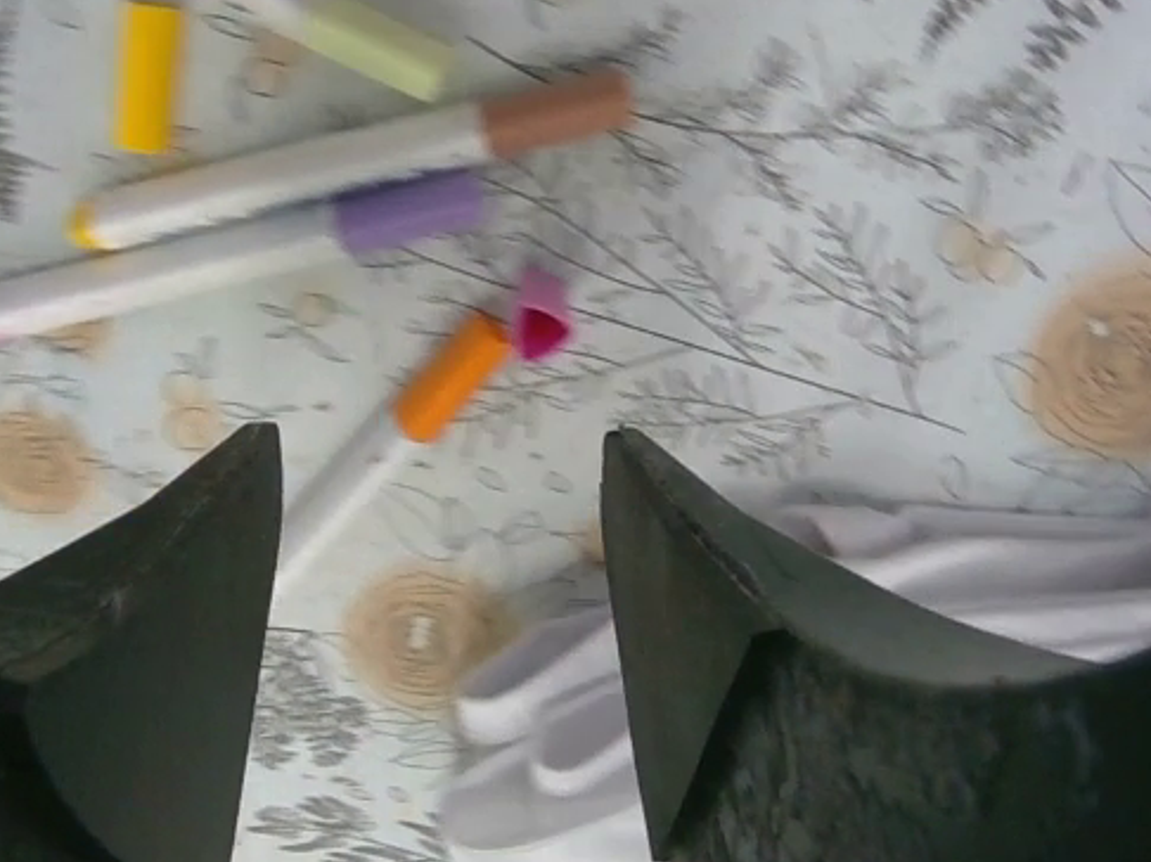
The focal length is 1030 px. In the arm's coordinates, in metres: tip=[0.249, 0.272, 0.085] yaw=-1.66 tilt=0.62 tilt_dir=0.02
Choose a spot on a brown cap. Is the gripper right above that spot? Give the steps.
Brown cap: at (536, 119)
Where the gripper would land: (473, 308)
Gap right in the image ≈ 0.012 m
Gap up in the image ≈ 0.041 m
Image right, in the arm's axes = (cos(yaw), sin(yaw)) = (cos(-1.66), sin(-1.66)) = (-0.089, -0.996)
Image up, in the arm's axes = (-sin(yaw), cos(yaw)) = (0.996, -0.089)
Move = gap right × image right + gap up × image up = 0.012 × (-0.089, -0.996) + 0.041 × (0.996, -0.089) = (0.040, -0.016) m
Goal = tip + move = (0.249, 0.272) + (0.040, -0.016) = (0.289, 0.256) m
Distance to move = √(0.040² + (-0.016)²) = 0.043 m
Lined up (within 0.02 m)? 0.043 ≥ 0.02, so no
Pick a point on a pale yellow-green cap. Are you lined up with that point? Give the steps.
Pale yellow-green cap: at (356, 36)
Where the gripper would land: (473, 308)
Gap right in the image ≈ -0.023 m
Gap up in the image ≈ 0.058 m
Image right, in the arm's axes = (cos(yaw), sin(yaw)) = (cos(-1.66), sin(-1.66)) = (-0.089, -0.996)
Image up, in the arm's axes = (-sin(yaw), cos(yaw)) = (0.996, -0.089)
Move = gap right × image right + gap up × image up = -0.023 × (-0.089, -0.996) + 0.058 × (0.996, -0.089) = (0.060, 0.018) m
Goal = tip + move = (0.249, 0.272) + (0.060, 0.018) = (0.309, 0.290) m
Distance to move = √(0.060² + 0.018²) = 0.063 m
Lined up (within 0.02 m)? 0.063 ≥ 0.02, so no
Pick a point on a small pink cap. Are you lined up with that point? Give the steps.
Small pink cap: at (543, 325)
Where the gripper would land: (473, 308)
Gap right in the image ≈ 0.015 m
Gap up in the image ≈ 0.002 m
Image right, in the arm's axes = (cos(yaw), sin(yaw)) = (cos(-1.66), sin(-1.66)) = (-0.089, -0.996)
Image up, in the arm's axes = (-sin(yaw), cos(yaw)) = (0.996, -0.089)
Move = gap right × image right + gap up × image up = 0.015 × (-0.089, -0.996) + 0.002 × (0.996, -0.089) = (0.001, -0.015) m
Goal = tip + move = (0.249, 0.272) + (0.001, -0.015) = (0.250, 0.257) m
Distance to move = √(0.001² + (-0.015)²) = 0.015 m
Lined up (within 0.02 m)? 0.015 < 0.02, so yes
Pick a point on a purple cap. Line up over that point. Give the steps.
Purple cap: at (396, 214)
Where the gripper would land: (473, 308)
Gap right in the image ≈ -0.016 m
Gap up in the image ≈ 0.022 m
Image right, in the arm's axes = (cos(yaw), sin(yaw)) = (cos(-1.66), sin(-1.66)) = (-0.089, -0.996)
Image up, in the arm's axes = (-sin(yaw), cos(yaw)) = (0.996, -0.089)
Move = gap right × image right + gap up × image up = -0.016 × (-0.089, -0.996) + 0.022 × (0.996, -0.089) = (0.023, 0.014) m
Goal = tip + move = (0.249, 0.272) + (0.023, 0.014) = (0.272, 0.286) m
Distance to move = √(0.023² + 0.014²) = 0.027 m
Already lined up (within 0.02 m)? 0.027 ≥ 0.02, so no
